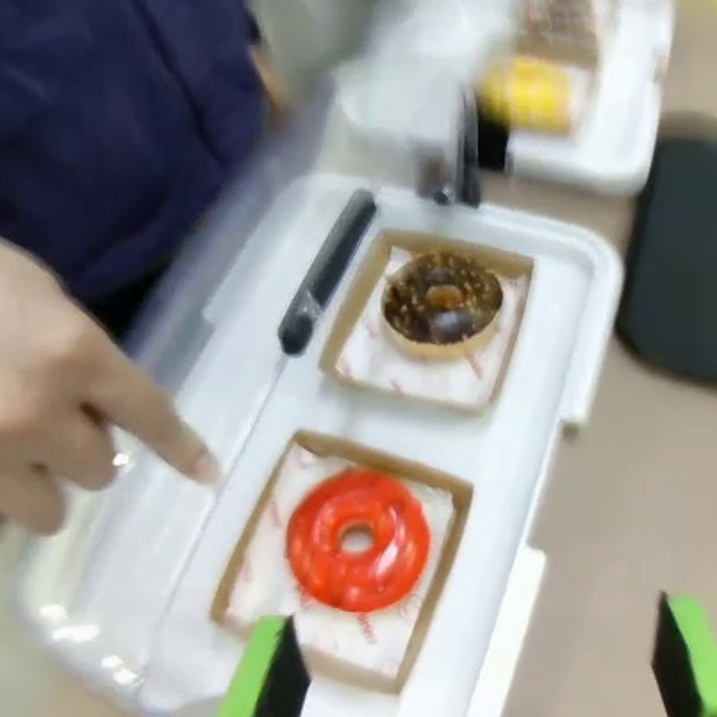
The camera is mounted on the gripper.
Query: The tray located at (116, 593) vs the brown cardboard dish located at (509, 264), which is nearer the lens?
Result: I'd say the tray.
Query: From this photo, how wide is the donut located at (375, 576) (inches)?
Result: Around 3.5 inches, I'd say.
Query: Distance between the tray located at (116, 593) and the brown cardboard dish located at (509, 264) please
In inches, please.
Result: Best guess: 15.3 inches.
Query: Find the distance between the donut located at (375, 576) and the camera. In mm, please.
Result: About 379 millimetres from the camera.
